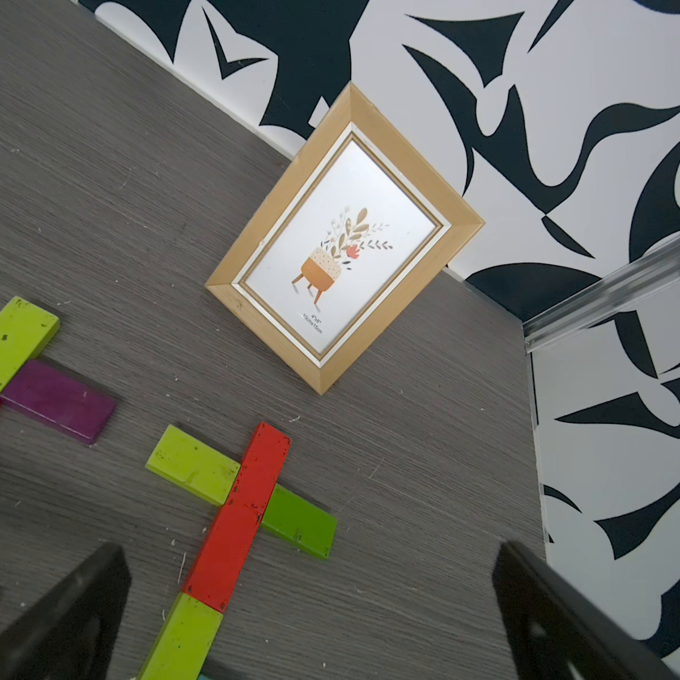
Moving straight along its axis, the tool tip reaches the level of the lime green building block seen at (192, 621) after 2.9 in.
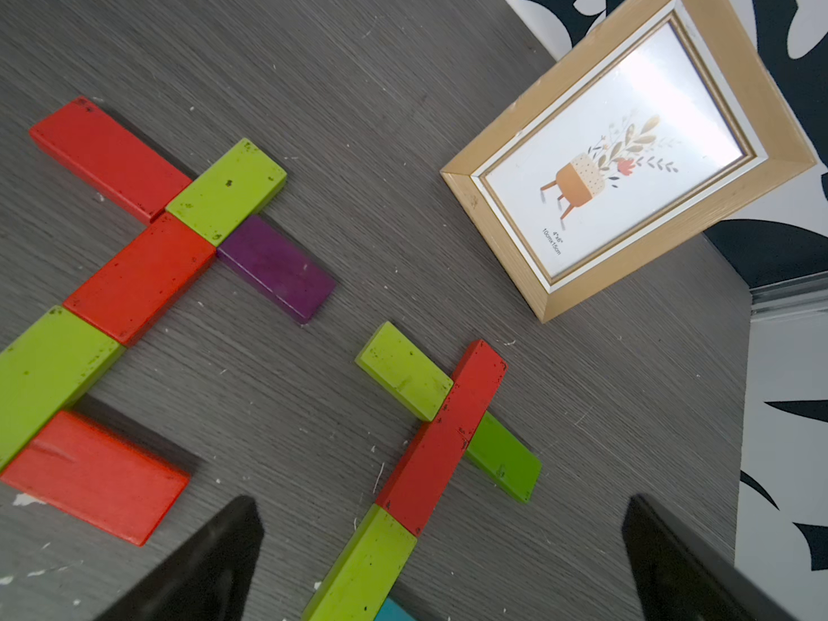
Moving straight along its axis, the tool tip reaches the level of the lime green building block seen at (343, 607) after 1.7 in.
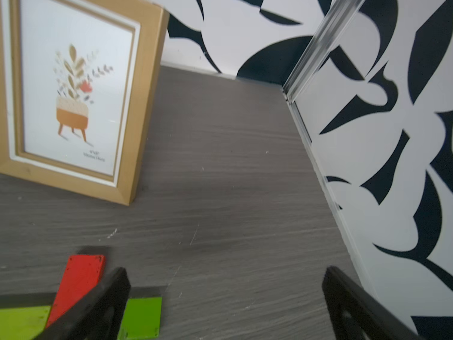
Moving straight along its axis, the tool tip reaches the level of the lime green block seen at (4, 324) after 1.0 in.
